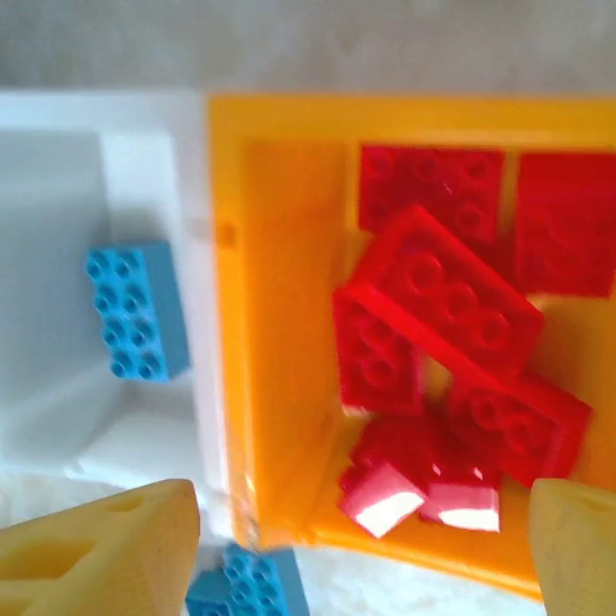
**Question:** If I tell someone to run a cable straight from the camera to one object, which needs more cable, the red lego at [578, 198] or the long blue lego at [132, 276]?
**Answer:** the long blue lego

**Question:** Starting at the long blue lego at [132, 276] in the picture, which direction, right or left, leads horizontally to the red lego at [578, 198]?
**Answer:** right

**Question:** In the OpenGL convention, where the camera looks down the negative z axis, which object has the more negative z value, the long blue lego at [132, 276] or the red lego at [578, 198]?
**Answer:** the long blue lego

**Question:** Which side should I shove the long blue lego at [132, 276] from, right or left, so it slides out of the frame across the more distant side edge?
**Answer:** left

